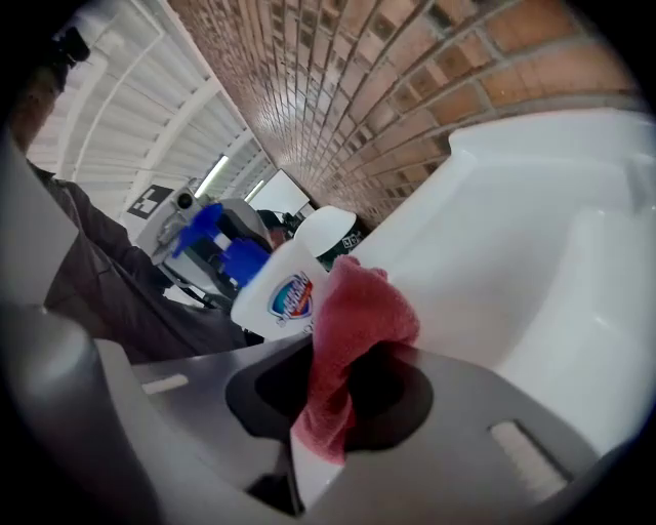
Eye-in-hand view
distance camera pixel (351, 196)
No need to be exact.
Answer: 109 centimetres
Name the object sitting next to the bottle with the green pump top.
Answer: The bottle's pump top is blue, not green; a cloth is next to it.
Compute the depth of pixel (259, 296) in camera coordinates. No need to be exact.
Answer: 9 centimetres
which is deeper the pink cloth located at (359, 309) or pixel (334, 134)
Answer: pixel (334, 134)
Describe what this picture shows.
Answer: A fisheye view from a gripper shows a cloth hanging at its jaws beside a white sink, with a pump bottle, a brick wall and a person in dark clothing nearby.
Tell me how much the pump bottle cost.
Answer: Can't tell from the photo.
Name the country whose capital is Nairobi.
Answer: Nairobi is the capital of Kenya.
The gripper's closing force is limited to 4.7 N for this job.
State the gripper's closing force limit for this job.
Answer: The closing force limit is 4.7 N.
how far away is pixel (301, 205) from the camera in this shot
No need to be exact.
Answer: 340 centimetres
